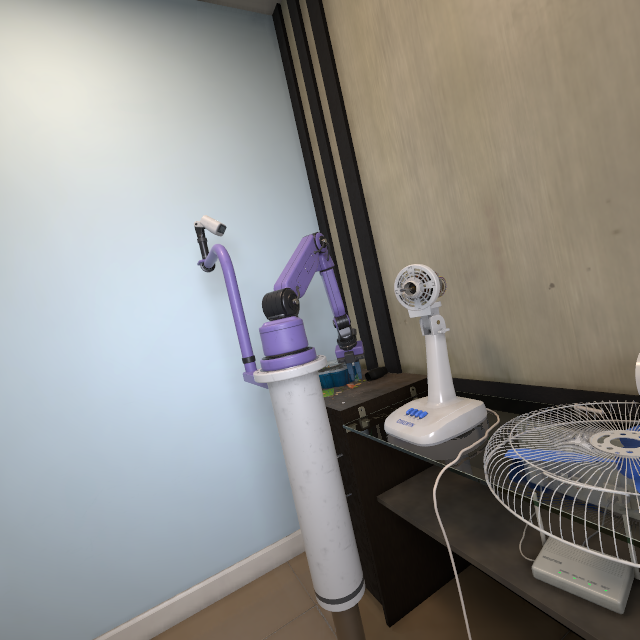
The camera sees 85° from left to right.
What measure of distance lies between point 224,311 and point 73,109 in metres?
0.966

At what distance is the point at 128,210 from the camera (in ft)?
4.624

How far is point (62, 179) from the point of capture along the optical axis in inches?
51.85

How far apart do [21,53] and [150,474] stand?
166.3cm

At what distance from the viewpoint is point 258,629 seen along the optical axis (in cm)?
126.2

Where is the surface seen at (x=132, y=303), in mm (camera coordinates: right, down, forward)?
(-752, -66, 1391)

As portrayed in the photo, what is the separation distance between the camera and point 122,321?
1.371 metres

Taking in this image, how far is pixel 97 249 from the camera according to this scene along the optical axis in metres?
1.351

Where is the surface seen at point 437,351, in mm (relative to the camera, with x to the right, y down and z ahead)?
(320, 86, 944)

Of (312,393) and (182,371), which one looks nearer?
(312,393)

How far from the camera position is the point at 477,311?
3.556 feet

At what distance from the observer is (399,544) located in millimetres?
1199

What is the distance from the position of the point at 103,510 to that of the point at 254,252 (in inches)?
47.03

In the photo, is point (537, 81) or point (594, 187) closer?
point (594, 187)

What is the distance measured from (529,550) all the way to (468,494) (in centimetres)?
26.2

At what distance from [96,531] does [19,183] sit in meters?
1.305

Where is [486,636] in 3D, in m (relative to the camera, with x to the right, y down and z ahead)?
(0.510, 0.969, 1.062)

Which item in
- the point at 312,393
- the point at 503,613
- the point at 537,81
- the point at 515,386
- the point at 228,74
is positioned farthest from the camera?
the point at 228,74

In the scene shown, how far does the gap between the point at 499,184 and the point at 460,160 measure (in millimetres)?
154

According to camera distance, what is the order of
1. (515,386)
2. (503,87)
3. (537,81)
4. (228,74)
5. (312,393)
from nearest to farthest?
(312,393) < (537,81) < (503,87) < (515,386) < (228,74)

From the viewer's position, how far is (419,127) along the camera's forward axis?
1132 mm

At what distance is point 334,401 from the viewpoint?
1260mm

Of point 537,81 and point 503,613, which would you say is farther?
point 503,613
